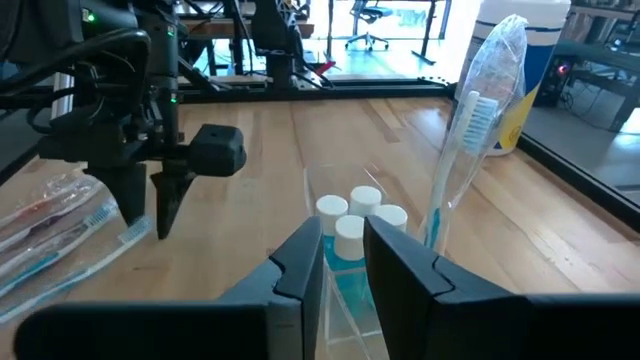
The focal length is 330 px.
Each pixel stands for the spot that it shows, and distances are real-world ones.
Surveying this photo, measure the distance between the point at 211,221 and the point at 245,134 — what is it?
0.207 m

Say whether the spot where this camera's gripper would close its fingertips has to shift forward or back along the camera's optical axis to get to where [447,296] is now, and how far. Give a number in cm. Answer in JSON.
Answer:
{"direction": "back", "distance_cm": 5.1}

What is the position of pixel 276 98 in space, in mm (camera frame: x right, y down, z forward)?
(-81, -153, 638)

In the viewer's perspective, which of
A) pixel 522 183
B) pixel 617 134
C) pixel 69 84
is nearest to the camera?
pixel 522 183

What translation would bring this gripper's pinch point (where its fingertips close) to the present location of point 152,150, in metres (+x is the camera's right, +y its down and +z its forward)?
(-0.150, -0.041, 0.165)

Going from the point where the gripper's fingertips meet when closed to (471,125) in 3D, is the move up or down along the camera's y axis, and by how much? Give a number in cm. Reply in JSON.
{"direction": "up", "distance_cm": 4.4}

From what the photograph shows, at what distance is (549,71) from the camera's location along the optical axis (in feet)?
9.077

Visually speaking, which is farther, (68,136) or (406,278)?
(68,136)

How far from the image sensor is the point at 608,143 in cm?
230.1

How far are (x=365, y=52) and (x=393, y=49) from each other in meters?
0.402

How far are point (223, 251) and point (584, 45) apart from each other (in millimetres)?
3632

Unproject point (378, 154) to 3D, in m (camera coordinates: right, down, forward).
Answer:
(0.088, -0.033, 0.476)

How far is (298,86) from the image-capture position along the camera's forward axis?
650 millimetres

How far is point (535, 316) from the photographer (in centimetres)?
3.7

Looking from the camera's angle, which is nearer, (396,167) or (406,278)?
(406,278)

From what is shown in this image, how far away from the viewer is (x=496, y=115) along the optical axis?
0.162 meters

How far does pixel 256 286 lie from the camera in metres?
0.061

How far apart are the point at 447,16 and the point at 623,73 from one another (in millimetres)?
2125

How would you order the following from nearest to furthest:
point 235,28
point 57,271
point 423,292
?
point 423,292 < point 57,271 < point 235,28

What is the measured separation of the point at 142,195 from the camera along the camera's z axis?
1.016 feet

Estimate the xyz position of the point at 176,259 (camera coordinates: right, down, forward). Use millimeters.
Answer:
(-130, 76, 298)

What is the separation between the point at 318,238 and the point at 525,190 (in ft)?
1.362

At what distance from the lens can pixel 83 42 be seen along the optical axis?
207 mm

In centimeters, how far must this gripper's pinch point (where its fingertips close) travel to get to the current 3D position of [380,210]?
11.4

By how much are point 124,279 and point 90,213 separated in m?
0.110

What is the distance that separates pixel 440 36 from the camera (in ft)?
13.805

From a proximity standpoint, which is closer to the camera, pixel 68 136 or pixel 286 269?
pixel 286 269
